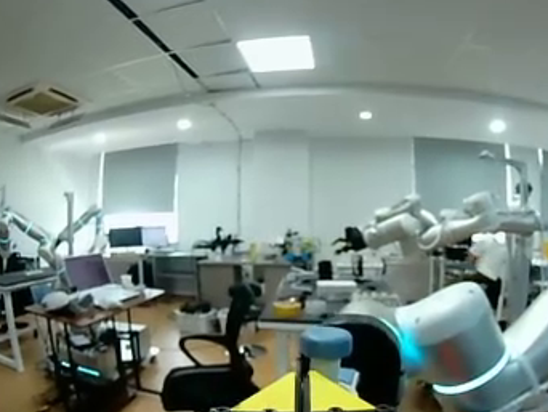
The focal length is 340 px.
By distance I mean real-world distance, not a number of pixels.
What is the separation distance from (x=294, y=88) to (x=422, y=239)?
99.10 inches

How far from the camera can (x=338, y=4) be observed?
1.983 meters

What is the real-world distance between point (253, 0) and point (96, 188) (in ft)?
15.949

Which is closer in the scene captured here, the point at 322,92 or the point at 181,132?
the point at 322,92

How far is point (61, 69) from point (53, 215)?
10.060 ft

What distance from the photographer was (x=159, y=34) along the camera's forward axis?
7.558ft

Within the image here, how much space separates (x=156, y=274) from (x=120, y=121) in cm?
247.2

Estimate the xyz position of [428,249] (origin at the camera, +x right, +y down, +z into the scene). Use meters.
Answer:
(0.660, 0.174, 1.342)

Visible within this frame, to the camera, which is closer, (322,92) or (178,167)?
(322,92)

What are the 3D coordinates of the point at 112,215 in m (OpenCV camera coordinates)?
(-2.735, 0.096, 5.332)

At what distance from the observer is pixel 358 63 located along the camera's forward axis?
2.885 m

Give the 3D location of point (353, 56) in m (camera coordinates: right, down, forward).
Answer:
(0.672, -1.343, 2.767)

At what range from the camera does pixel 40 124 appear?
3.787 meters

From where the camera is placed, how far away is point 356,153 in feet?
16.029

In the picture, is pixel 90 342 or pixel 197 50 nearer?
pixel 90 342

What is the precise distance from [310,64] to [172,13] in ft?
4.362

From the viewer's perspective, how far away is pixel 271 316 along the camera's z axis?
56.38 inches

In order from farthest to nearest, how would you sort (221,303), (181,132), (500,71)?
1. (181,132)
2. (221,303)
3. (500,71)

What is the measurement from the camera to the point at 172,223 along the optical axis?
5.147 m

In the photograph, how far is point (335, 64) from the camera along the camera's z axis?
2.965m

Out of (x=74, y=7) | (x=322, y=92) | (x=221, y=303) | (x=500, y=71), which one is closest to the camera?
(x=74, y=7)

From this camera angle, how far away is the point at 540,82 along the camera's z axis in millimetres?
2467

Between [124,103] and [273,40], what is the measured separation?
2138mm
